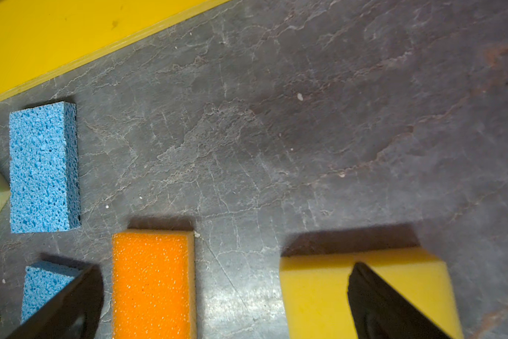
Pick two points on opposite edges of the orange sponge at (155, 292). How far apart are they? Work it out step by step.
Physical span ~ 7.1 cm
Opposite edges: (113, 294), (195, 292)
Span in the image = sqrt((195 - 113)**2 + (294 - 292)**2) = 82 px
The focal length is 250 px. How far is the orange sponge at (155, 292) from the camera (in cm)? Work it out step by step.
Depth = focal length * physical span / span in the image = 250 * 7.1 / 82 = 21.6 cm
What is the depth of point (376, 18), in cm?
19.3
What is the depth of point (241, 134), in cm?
21.5
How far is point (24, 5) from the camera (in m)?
0.280
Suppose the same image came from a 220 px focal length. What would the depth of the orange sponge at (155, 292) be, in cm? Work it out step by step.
Depth = focal length * physical span / span in the image = 220 * 7.1 / 82 = 19.0 cm
